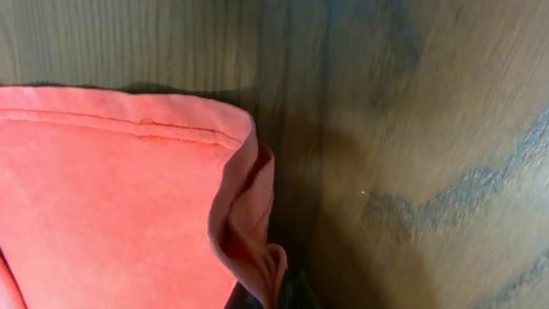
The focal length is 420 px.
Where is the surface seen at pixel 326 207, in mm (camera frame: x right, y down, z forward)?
(18, 19, 149)

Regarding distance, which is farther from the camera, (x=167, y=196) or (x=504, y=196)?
(x=167, y=196)

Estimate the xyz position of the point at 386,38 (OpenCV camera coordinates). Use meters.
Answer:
(0.031, -0.032, 0.117)

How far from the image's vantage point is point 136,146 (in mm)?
184

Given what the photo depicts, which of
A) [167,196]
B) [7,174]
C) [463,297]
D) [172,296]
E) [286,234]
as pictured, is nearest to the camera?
[463,297]

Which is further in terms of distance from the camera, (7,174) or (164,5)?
(7,174)

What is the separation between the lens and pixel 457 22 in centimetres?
10.7

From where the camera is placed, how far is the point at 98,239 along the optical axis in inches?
9.00

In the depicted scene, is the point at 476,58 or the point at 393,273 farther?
the point at 393,273

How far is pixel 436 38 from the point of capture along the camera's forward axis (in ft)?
0.362

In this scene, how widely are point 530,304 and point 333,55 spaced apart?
3.73 inches

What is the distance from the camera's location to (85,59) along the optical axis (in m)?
0.180

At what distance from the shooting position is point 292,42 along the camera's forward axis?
0.429 feet

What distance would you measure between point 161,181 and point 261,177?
61mm

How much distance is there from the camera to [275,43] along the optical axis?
0.134m

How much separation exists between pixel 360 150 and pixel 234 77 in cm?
5.0

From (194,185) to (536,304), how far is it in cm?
12.6

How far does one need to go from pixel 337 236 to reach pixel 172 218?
79 millimetres

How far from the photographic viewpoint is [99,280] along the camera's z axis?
0.246 metres

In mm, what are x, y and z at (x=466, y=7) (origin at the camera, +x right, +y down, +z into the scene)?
(47, -37, 104)

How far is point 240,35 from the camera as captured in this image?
13.9cm

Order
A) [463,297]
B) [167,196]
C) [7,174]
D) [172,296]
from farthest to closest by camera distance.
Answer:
1. [7,174]
2. [172,296]
3. [167,196]
4. [463,297]
